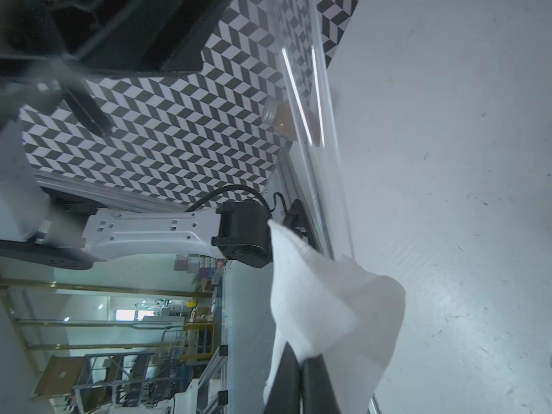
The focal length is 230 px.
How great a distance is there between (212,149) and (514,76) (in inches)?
21.63

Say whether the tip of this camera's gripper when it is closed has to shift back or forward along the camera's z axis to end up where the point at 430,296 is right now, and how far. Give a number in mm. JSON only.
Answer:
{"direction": "forward", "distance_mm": 101}

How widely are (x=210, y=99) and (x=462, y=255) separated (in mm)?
526

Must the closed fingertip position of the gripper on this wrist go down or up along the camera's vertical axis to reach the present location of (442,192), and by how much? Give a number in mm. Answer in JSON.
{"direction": "up", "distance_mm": 66}

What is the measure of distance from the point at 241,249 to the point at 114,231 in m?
0.184

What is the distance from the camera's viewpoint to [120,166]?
0.589m

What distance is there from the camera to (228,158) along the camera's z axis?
24.51 inches

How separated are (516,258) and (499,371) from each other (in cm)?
7.3

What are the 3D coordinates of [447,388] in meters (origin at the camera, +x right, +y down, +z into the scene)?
(0.133, 0.131, 0.168)

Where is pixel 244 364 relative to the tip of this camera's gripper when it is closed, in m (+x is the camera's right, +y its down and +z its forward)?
(-0.073, 0.271, 0.409)

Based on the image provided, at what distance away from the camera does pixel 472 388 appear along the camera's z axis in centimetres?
15.5

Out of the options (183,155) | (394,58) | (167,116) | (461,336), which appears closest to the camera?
(461,336)

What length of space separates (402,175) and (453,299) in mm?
124

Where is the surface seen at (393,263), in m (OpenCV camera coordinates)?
(0.122, 0.055, 0.234)

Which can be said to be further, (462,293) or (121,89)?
(121,89)

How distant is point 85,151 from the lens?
552 millimetres

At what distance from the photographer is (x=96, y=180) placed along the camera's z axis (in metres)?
0.602

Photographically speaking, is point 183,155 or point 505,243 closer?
point 505,243

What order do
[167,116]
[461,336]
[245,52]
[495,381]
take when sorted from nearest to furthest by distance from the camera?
1. [495,381]
2. [461,336]
3. [245,52]
4. [167,116]

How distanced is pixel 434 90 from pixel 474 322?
20.9 cm

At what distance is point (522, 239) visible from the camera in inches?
5.89

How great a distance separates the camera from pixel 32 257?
1.015 feet

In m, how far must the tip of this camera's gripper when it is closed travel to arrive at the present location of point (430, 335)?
0.165

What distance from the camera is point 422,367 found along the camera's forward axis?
18.8cm

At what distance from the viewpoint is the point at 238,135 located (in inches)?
23.16

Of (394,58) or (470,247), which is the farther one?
(394,58)

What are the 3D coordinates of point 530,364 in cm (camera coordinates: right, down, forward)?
(15.8, 9.1, 13.2)
